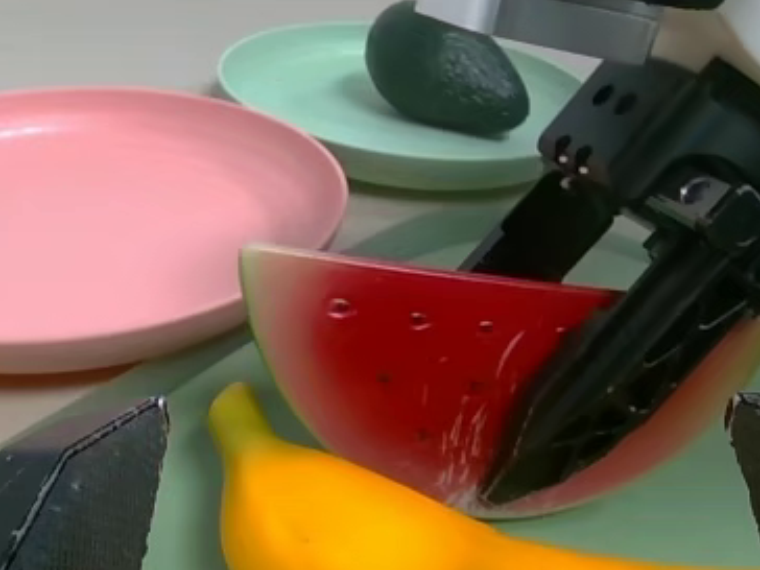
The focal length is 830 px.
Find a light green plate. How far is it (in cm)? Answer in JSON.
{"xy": [303, 76], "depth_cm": 44.9}
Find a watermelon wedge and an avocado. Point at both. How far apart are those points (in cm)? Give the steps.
Watermelon wedge: at (406, 364), depth ≈ 19.0 cm
Avocado: at (443, 76), depth ≈ 39.9 cm
Gap across the image ≈ 13.9 cm
Depth gap = 39.9 − 19.0 = 20.9 cm
Distance = √(gap across the image² + depth gap²) = √(13.9² + 20.9²) = 25.1 cm
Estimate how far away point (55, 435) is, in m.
0.082
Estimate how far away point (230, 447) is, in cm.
19.1
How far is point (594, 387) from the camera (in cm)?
17.8
